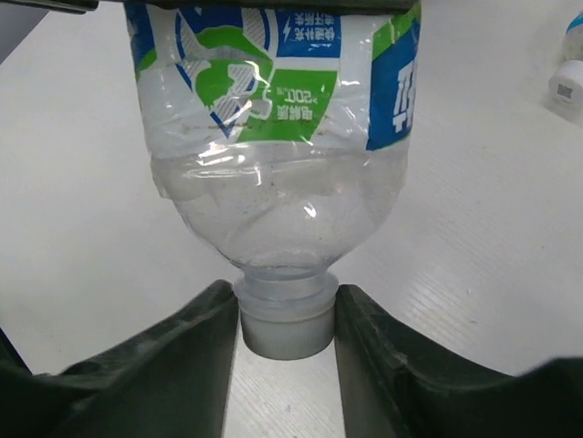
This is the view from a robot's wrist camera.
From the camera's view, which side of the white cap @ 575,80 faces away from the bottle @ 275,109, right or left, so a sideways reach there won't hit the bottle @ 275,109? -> right
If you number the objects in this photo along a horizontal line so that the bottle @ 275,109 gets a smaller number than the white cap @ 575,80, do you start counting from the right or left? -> left
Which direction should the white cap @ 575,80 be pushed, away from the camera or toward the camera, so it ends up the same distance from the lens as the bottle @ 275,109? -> toward the camera
